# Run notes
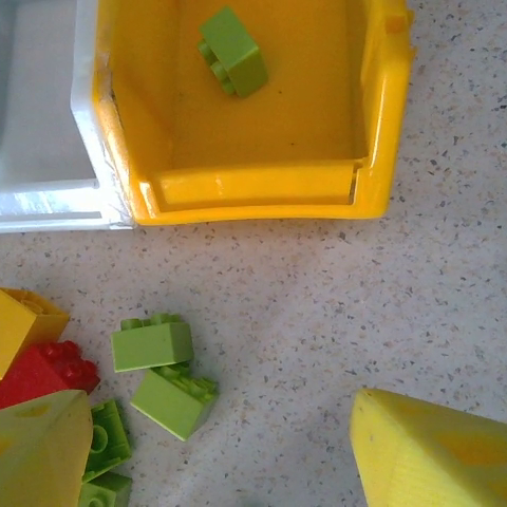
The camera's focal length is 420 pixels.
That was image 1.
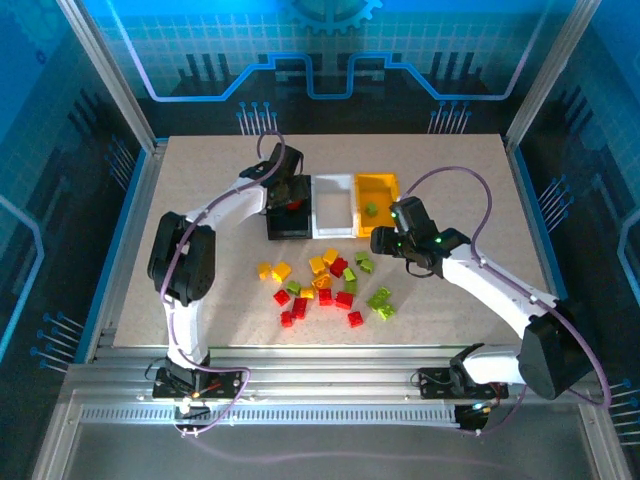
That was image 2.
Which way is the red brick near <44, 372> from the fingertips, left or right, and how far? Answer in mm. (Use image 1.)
Roughly 86 mm left for the red brick near <44, 372>.
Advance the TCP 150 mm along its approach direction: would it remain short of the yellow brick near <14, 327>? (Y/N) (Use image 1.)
N
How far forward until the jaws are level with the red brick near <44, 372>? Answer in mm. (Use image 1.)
Around 90 mm forward.
